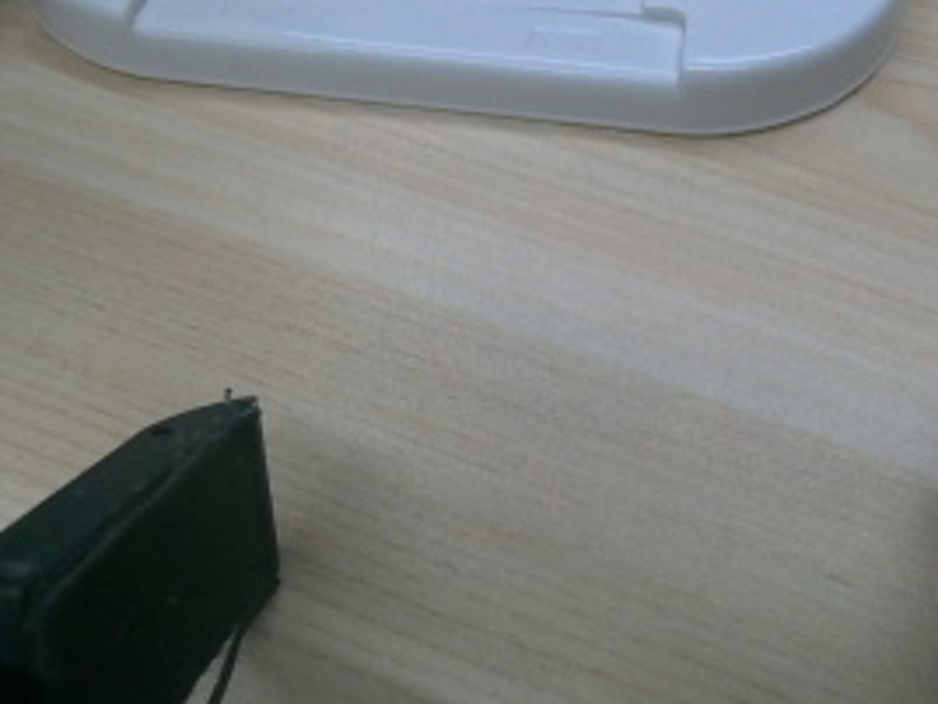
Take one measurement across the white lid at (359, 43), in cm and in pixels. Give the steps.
Real size ≈ 14.6 cm
Edges: (68, 43), (890, 43)
Apparent size = 890 − 68 = 822 px
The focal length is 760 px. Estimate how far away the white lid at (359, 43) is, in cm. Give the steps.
Depth = focal length × real size ÷ apparent size = 760 × 14.6 ÷ 822 = 13.5 cm
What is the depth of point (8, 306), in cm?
11.6
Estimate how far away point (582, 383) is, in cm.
10.9
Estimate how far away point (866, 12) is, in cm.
12.6
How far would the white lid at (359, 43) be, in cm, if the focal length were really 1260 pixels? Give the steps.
Depth = focal length × real size ÷ apparent size = 1260 × 14.6 ÷ 822 = 22.4 cm
